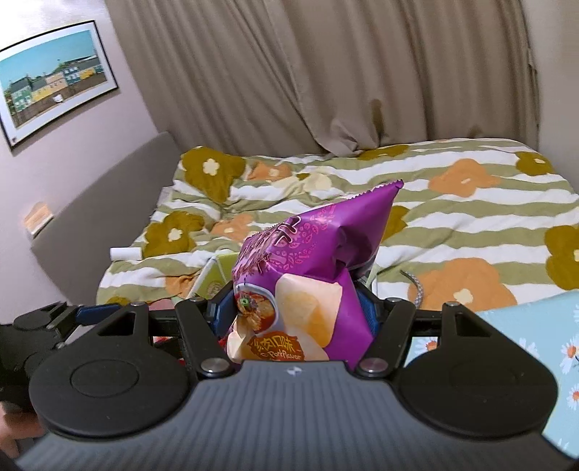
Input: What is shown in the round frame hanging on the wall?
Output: The frame on the wall is rectangular, not round, and it shows a row of buildings under a blue sky.
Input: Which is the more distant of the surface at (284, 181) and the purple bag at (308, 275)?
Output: surface at (284, 181)
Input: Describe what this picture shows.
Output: A black gripper holds a shiny purple packet in front of a bed with floral and striped bedding, with curtains behind it and a framed picture on the wall.
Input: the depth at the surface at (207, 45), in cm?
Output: 114.5
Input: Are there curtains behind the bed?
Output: Yes, there are.
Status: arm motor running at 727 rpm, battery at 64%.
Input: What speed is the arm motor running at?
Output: The arm motor is running at 727 rpm.
